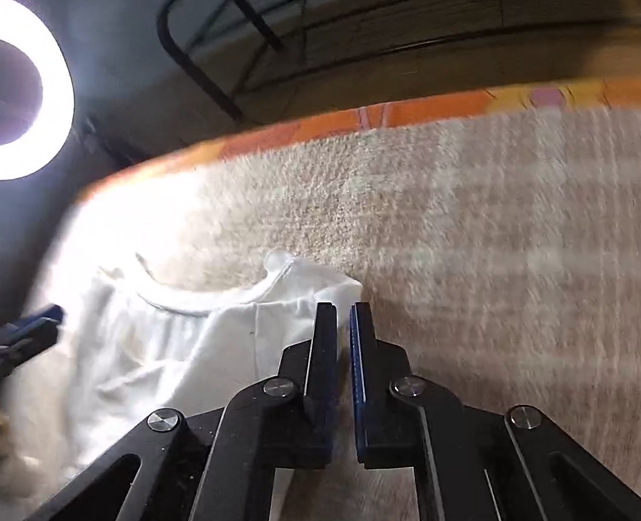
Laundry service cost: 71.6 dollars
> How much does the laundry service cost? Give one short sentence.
The laundry service costs 71.6 dollars.
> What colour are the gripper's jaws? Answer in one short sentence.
The gripper's jaws are mostly black.
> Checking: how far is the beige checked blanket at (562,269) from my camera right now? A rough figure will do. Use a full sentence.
In camera coordinates, the beige checked blanket at (562,269) has a depth of 4 inches.
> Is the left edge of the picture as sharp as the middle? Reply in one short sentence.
No, things at the left edge look blurry.
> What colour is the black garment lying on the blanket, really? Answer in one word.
White
